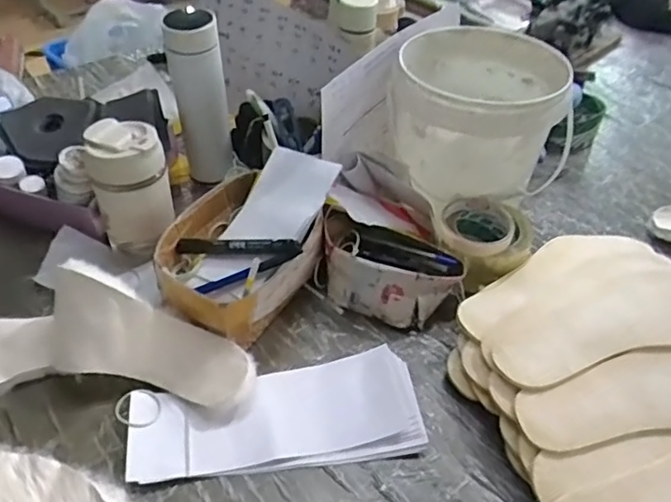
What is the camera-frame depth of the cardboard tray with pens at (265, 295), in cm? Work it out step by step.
Edges: (321, 209), (216, 332)
Real span parallel to the image plane ≈ 18.0 cm
Apparent span = √((321 − 216)² + (332 − 209)²) = 162 px
Focal length ≈ 590 px
Depth = focal length × real span ÷ apparent span = 590 × 18.0 ÷ 162 = 65.6 cm
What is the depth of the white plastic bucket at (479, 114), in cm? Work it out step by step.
Edges: (389, 114), (573, 114)
Real span parallel to the image plane ≈ 23.6 cm
Apparent span = 573 − 389 = 184 px
Depth = focal length × real span ÷ apparent span = 590 × 23.6 ÷ 184 = 75.7 cm
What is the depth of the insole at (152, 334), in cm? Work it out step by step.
Edges: (53, 315), (253, 387)
Real span parallel to the image plane ≈ 20.5 cm
Apparent span = √((253 − 53)² + (387 − 315)²) = 213 px
Depth = focal length × real span ÷ apparent span = 590 × 20.5 ÷ 213 = 56.8 cm
